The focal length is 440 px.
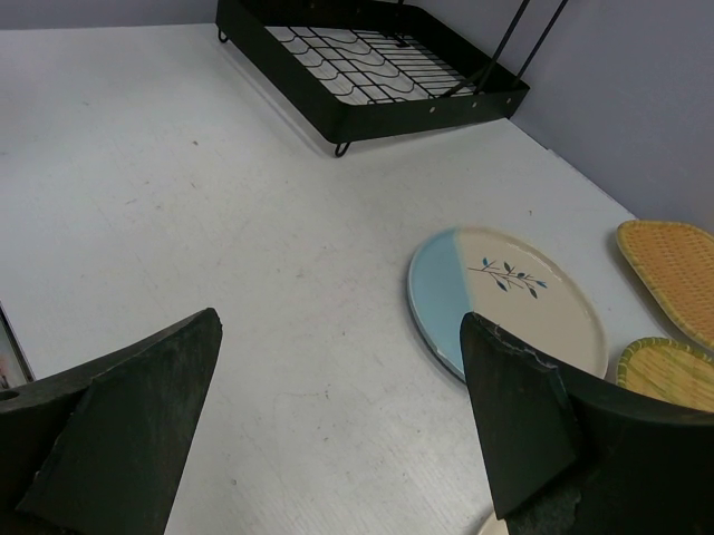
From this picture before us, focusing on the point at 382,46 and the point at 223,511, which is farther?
the point at 382,46

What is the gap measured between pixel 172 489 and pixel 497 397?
8.8 cm

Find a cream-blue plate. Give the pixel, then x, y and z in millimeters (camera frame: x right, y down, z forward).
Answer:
(508,295), at (151, 22, 438)

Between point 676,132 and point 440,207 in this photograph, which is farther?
point 676,132

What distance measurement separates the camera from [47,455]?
0.220 ft

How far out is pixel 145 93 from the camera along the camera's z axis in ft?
1.615

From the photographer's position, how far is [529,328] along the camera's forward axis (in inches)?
16.40

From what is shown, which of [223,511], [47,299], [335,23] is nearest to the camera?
[223,511]

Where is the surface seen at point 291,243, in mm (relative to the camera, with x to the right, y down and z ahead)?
(-61, -29, 410)

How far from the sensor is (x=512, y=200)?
0.563 m

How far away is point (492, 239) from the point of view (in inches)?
19.08

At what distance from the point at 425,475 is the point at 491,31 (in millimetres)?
707

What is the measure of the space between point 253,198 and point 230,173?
1.67 inches

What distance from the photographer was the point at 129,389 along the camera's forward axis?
91 mm

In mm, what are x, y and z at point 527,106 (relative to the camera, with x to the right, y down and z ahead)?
(283, -279, 723)

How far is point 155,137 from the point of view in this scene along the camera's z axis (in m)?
0.450

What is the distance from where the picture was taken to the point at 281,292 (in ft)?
1.219

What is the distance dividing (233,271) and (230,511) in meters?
0.185
